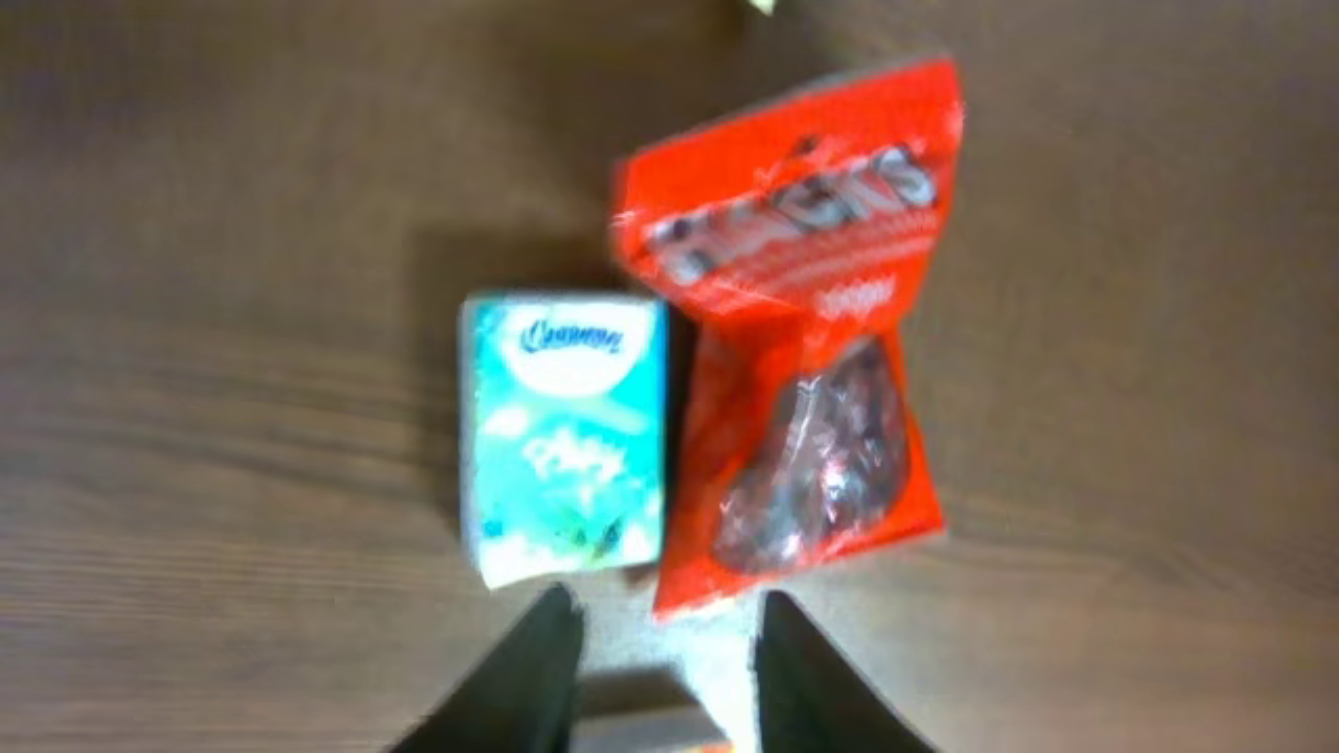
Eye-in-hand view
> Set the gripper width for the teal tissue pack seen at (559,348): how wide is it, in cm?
Around 5.4 cm across.
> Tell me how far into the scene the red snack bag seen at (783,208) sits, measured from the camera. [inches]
Its depth is about 7.1 in.
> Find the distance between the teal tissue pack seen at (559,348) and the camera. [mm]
Approximately 177 mm.
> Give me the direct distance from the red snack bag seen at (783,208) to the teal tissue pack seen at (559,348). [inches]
Just about 2.7 in.
